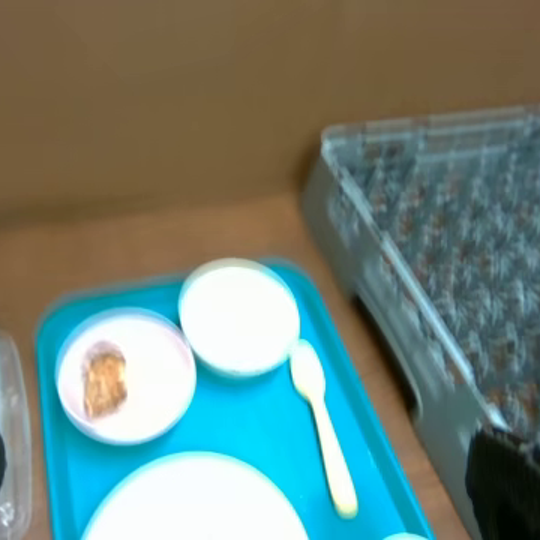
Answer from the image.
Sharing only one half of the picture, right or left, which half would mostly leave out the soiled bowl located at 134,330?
Right

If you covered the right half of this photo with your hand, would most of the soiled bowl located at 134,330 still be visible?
Yes

